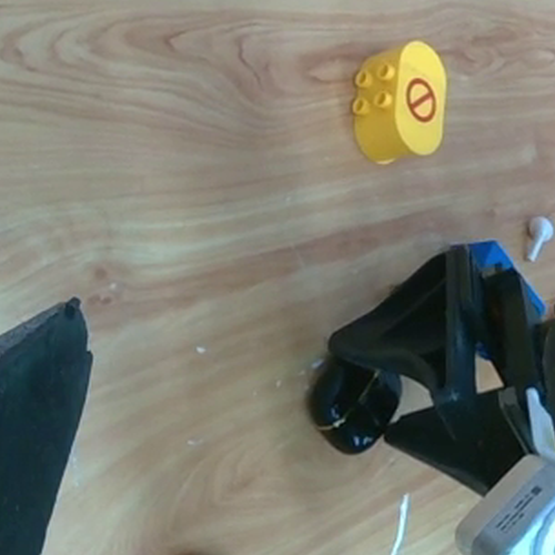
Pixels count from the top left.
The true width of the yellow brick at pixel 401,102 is 52 millimeters.
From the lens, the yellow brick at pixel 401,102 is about 412 millimeters away.
